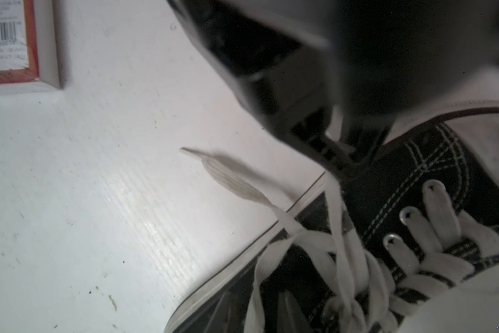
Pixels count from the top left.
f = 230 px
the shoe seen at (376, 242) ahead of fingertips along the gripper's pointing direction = 1.2 in
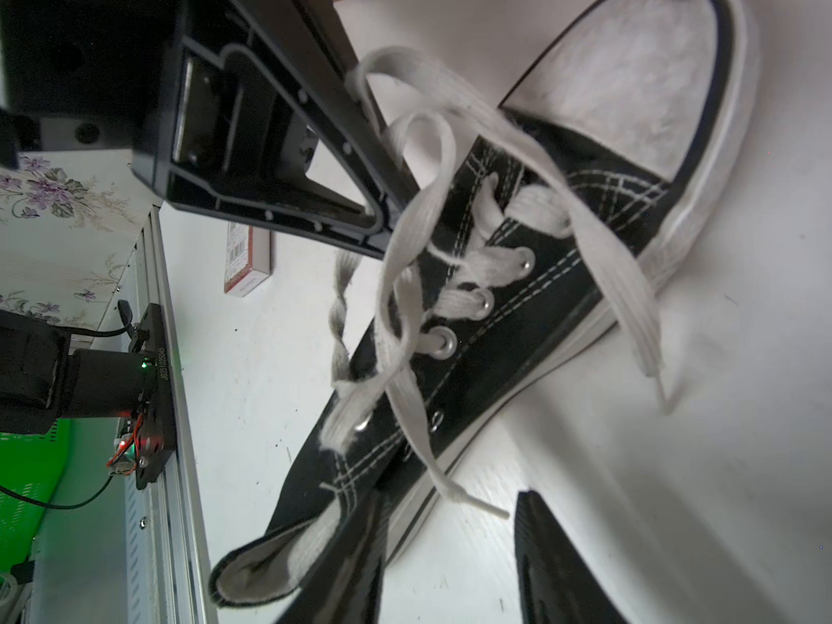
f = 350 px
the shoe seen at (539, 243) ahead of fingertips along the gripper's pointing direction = 1.4 in
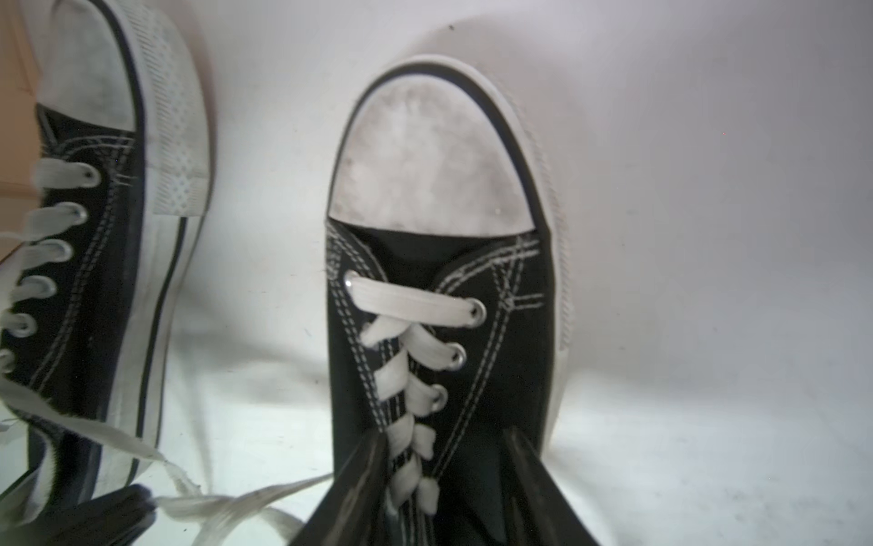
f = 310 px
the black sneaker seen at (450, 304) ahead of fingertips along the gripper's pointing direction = 0.6 in
